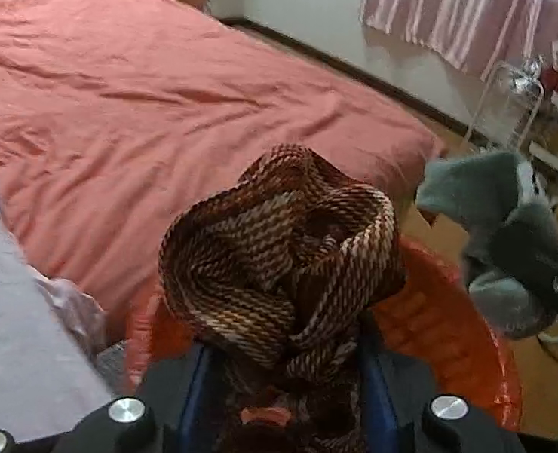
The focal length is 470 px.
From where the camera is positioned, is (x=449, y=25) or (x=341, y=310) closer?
(x=341, y=310)

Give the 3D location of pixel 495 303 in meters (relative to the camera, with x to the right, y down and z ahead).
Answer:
(0.079, 0.028, 0.155)

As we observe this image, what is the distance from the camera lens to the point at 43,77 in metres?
1.071

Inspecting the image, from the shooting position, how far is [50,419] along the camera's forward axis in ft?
0.689

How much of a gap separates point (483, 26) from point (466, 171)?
85.63 inches

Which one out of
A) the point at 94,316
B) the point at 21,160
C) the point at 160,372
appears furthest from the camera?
the point at 21,160

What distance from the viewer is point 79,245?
64.1 centimetres

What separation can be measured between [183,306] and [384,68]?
8.728ft

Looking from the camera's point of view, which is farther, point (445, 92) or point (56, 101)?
point (445, 92)

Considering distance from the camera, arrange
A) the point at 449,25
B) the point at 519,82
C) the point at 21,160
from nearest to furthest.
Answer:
1. the point at 21,160
2. the point at 519,82
3. the point at 449,25

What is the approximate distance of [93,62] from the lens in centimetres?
118.0

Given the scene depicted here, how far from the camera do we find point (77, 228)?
0.662 meters

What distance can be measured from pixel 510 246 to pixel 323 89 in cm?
113.4

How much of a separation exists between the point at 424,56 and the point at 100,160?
2.029 meters

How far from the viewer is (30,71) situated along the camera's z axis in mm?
1086

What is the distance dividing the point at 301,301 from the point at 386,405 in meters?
0.032

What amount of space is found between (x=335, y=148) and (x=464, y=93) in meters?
1.602

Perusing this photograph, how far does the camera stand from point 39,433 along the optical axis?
0.202 metres

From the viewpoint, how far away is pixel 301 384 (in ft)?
0.346

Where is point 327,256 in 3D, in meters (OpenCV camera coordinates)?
(0.011, 0.007, 0.106)

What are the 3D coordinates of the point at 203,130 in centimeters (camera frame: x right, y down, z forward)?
(-15.9, -20.3, 96.0)

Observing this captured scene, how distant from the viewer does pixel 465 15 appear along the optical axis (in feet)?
6.479

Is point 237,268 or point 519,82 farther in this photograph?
point 519,82
